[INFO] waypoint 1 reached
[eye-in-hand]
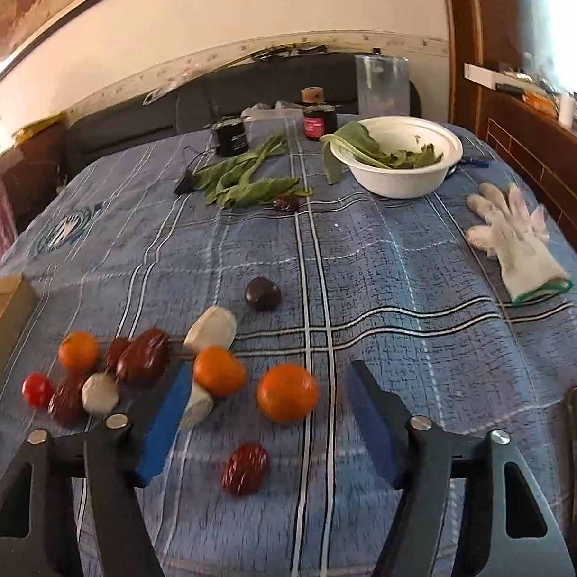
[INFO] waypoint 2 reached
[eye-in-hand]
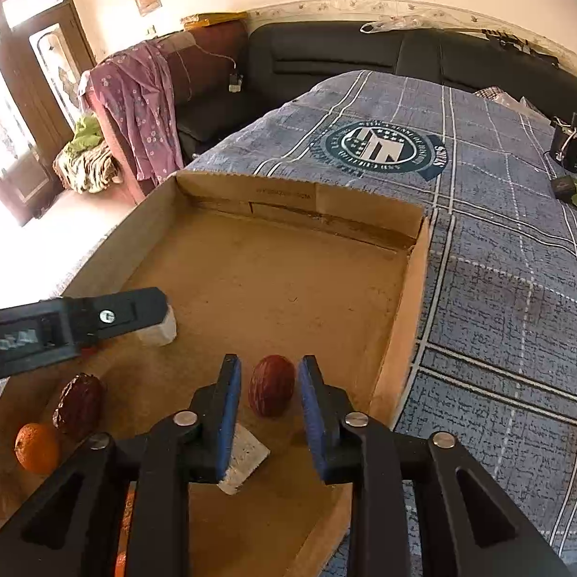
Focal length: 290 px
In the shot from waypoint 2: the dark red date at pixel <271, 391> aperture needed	22 mm
